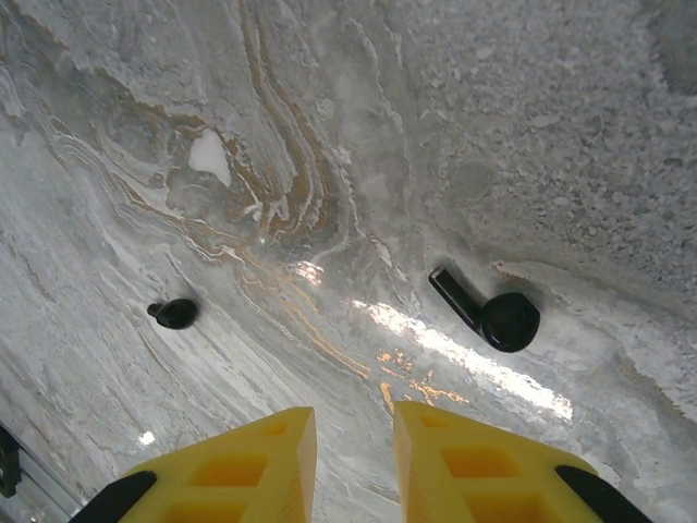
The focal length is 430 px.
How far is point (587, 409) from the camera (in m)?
0.12
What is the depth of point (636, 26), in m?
0.09
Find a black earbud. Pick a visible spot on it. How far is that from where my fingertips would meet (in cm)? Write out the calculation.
Where the fingertips would meet: pixel (354, 423), depth ≈ 9.3 cm
Black earbud: pixel (175, 315), depth ≈ 18.2 cm
Forward = object depth - fingertip depth = 18.2 - 9.3 = 8.9 cm
Right of the fingertips ≈ -7.6 cm
Down from the fingertips ≈ -1.2 cm
Distance = √(forward² + right² + down²) = √(8.9² + (-7.6)² + (-1.2)²) = 11.8 cm
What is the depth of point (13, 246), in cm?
25.3
